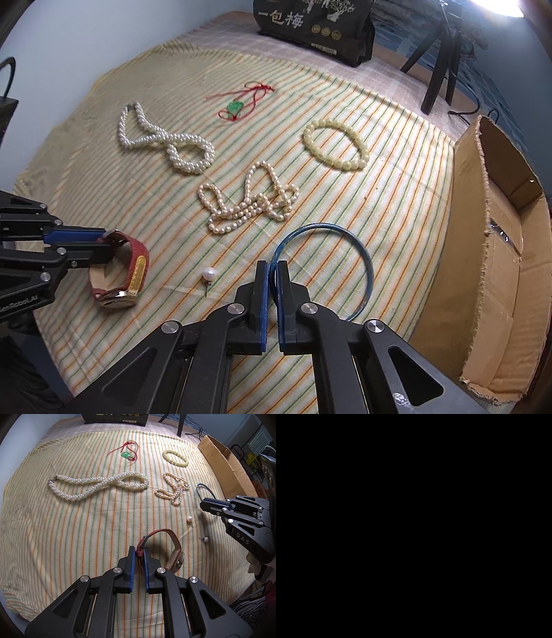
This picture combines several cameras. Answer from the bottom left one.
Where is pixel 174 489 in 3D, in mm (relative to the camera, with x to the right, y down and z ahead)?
(62, -59, 169)

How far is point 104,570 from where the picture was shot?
11.8 centimetres

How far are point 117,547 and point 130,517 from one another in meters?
0.043

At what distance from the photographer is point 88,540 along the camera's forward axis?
0.410ft

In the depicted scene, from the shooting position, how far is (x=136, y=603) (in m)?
0.111

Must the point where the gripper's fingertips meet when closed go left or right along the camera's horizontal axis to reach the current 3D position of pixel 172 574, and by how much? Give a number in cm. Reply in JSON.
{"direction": "right", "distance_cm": 2.5}

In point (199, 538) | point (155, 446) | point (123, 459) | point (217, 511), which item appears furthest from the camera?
point (155, 446)

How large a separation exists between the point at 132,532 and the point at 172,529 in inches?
2.28

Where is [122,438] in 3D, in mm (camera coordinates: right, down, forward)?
(-38, -200, 193)

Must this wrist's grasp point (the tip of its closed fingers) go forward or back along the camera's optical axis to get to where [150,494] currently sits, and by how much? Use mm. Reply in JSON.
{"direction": "forward", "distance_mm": 27}

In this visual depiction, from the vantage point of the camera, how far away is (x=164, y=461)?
0.615 ft

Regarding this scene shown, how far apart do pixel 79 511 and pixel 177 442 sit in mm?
310

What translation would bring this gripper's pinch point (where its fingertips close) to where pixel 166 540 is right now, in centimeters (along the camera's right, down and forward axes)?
(3.8, -1.1, 1.2)

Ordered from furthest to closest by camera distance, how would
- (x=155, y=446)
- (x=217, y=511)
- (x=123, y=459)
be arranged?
(x=155, y=446)
(x=123, y=459)
(x=217, y=511)

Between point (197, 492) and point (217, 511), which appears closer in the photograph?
point (217, 511)

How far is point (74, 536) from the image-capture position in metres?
0.122

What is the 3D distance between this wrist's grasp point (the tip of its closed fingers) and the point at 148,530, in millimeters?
31

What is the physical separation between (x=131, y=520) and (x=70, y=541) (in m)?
0.090

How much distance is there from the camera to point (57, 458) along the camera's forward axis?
0.488 ft

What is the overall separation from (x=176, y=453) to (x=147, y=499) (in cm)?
16.1

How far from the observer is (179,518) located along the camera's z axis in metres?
0.154

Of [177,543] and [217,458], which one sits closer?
[177,543]

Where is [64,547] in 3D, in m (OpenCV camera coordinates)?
(-0.100, 0.034, 0.115)

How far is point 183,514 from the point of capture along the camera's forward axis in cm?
15.7

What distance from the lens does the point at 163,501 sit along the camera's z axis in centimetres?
15.8

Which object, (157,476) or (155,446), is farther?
(155,446)

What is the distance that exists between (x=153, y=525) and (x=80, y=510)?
106mm
